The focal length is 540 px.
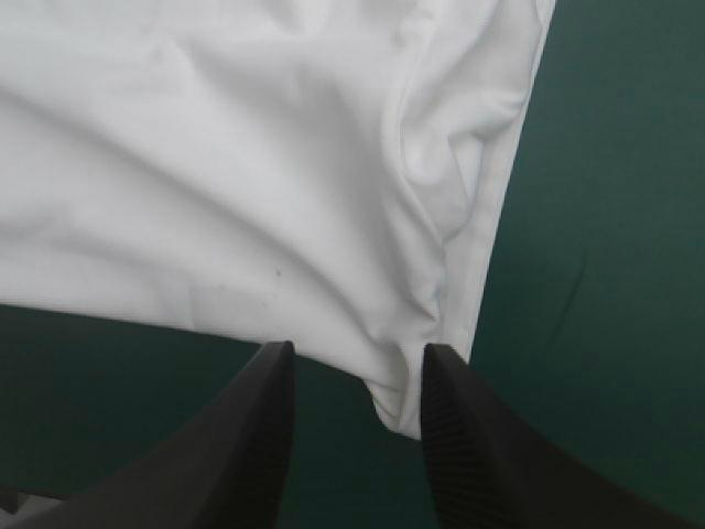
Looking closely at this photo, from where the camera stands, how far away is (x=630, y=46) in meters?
0.222

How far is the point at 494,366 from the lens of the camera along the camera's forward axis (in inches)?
9.51

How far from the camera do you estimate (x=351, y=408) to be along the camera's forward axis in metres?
0.253

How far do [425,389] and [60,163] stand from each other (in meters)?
0.223

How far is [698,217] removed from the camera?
0.723ft

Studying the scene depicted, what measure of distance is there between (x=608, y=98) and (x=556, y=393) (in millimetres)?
126

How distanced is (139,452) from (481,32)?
250 mm

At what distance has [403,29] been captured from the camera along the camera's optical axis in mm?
194

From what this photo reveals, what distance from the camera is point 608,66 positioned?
0.736 ft

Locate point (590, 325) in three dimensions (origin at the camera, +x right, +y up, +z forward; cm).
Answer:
(10.1, -3.7, 23.2)

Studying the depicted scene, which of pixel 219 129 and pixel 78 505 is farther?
pixel 219 129

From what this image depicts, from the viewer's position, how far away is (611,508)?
2.48 inches

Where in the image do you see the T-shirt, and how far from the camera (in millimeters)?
(221,164), 239 millimeters

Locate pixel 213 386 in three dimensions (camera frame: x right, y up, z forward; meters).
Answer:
(-0.067, -0.072, 0.266)

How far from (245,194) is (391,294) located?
0.076 meters

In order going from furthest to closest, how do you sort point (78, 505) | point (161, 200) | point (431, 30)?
point (161, 200)
point (431, 30)
point (78, 505)

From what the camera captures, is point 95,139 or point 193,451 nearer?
point 193,451

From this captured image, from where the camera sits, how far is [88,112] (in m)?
0.258
